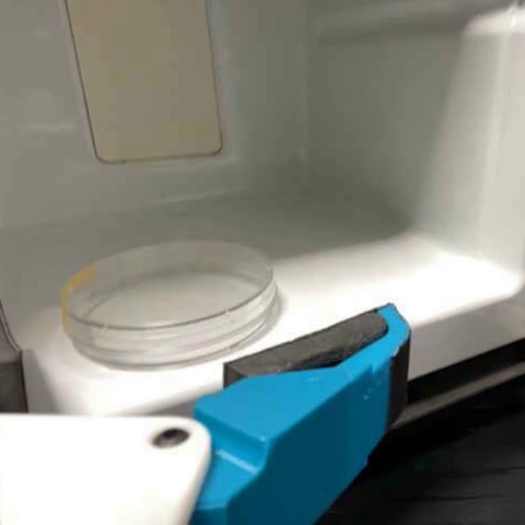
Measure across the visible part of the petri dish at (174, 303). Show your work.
Actual span ≈ 9.3 cm
Opposite edges: (63, 319), (276, 289)
Span in pixels = √((276 − 63)² + (319 − 289)²) = 215 px
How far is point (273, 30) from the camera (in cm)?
43.9
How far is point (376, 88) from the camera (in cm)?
36.3
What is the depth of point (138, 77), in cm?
40.6
